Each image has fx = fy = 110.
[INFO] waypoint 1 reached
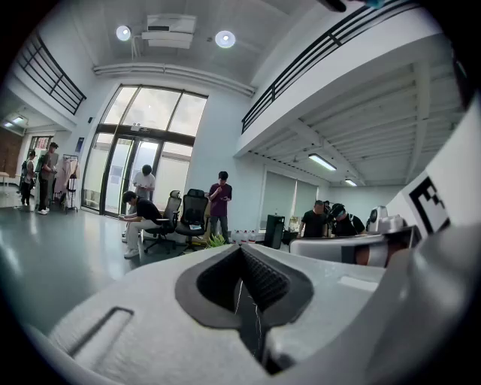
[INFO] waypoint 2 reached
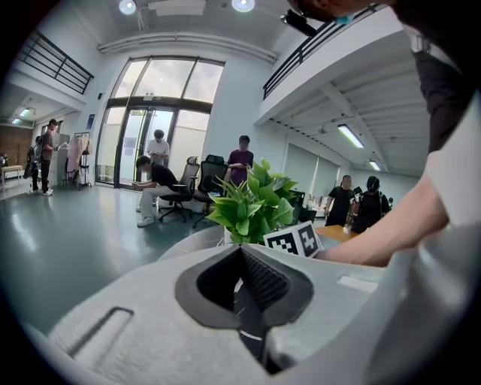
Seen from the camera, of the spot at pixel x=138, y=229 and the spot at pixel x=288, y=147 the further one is the spot at pixel x=288, y=147.
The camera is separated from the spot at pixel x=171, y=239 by 1.3 m.
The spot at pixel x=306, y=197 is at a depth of 4.0 m.
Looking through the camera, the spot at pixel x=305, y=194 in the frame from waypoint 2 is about 4.0 m away.
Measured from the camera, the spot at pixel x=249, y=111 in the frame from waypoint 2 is 2.7 m away.
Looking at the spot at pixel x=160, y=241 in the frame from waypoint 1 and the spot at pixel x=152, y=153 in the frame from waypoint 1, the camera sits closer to the spot at pixel x=160, y=241 in the frame from waypoint 1.
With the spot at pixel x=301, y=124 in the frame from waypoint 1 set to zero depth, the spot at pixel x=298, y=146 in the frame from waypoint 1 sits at 0.9 m.
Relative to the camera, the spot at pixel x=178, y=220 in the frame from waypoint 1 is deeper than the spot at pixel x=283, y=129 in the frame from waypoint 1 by 0.3 m.
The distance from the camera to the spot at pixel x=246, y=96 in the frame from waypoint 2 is 2.6 m.
